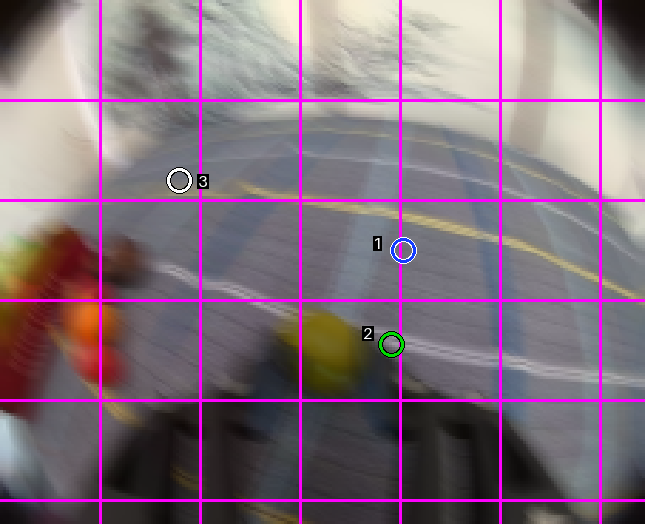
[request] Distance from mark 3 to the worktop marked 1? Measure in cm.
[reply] About 30.3 centimetres
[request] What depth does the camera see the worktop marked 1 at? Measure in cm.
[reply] About 16.9 centimetres
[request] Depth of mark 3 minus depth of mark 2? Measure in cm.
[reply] About 16.2 centimetres
